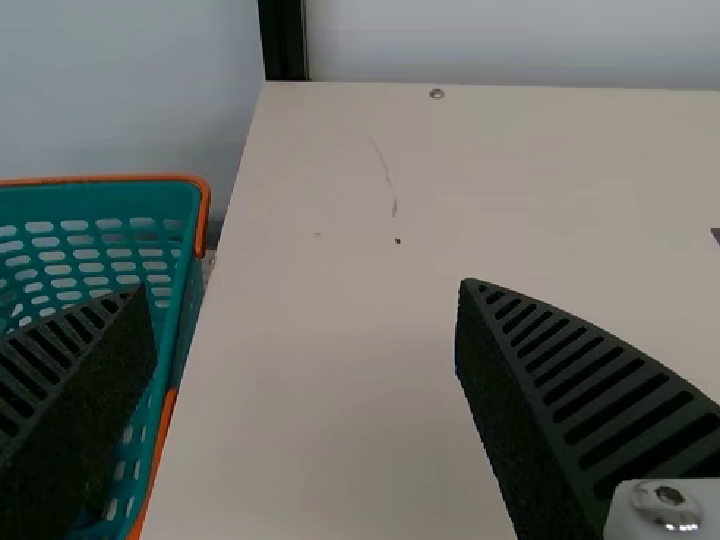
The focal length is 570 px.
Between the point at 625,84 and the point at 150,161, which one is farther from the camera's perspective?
the point at 150,161

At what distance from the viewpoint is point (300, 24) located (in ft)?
1.76

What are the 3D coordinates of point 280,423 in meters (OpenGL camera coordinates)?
(-0.044, -0.085, -0.313)

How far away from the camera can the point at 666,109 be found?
539mm

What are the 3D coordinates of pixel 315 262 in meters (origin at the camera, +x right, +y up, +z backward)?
(-0.031, 0.005, -0.396)

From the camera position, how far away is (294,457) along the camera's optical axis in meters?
0.30

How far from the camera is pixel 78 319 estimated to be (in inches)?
4.34

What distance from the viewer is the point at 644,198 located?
449 mm

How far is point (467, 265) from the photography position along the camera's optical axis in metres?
0.40

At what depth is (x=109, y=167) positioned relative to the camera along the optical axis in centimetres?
69.6

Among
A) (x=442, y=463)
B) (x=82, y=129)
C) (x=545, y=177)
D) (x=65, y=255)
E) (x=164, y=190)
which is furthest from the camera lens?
(x=82, y=129)

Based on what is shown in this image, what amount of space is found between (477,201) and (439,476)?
0.22 meters

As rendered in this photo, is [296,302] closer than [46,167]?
Yes

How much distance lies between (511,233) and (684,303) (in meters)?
0.12

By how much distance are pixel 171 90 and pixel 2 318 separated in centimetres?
29.9

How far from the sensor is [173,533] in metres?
0.27

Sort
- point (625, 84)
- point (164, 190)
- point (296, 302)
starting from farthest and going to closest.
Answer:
1. point (625, 84)
2. point (164, 190)
3. point (296, 302)

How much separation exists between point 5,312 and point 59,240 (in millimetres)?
97

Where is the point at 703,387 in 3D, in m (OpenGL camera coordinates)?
(0.200, -0.068, -0.335)

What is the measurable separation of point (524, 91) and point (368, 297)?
0.996 ft

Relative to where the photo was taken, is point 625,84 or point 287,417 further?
point 625,84

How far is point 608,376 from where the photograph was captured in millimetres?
95

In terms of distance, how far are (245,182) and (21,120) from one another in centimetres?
37.2
